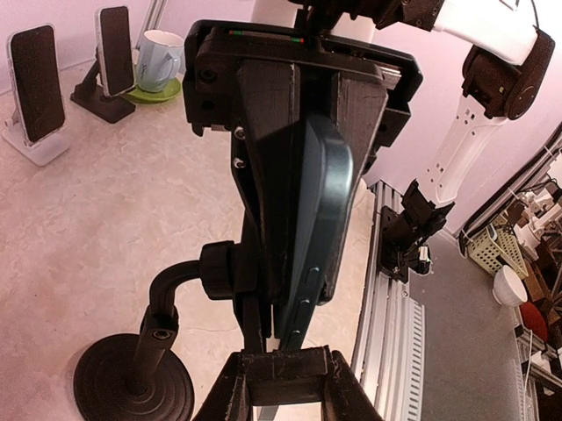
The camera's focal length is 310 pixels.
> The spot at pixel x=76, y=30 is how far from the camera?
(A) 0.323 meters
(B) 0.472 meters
B
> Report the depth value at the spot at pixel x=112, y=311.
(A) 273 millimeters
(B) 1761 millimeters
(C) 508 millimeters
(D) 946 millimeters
A
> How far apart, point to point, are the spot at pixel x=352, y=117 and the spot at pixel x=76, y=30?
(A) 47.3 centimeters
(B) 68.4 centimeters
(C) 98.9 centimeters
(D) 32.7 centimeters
B
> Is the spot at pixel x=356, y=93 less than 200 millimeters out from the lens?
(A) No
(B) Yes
B
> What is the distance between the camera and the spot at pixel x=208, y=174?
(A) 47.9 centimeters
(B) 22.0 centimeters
A
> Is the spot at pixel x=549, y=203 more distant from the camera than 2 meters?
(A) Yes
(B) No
B
